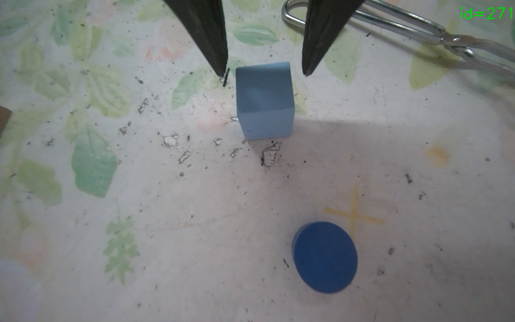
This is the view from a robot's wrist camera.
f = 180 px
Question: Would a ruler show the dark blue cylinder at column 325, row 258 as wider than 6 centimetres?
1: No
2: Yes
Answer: 1

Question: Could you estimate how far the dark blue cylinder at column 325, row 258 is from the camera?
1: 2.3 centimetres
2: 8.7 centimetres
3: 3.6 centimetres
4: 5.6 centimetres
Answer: 2

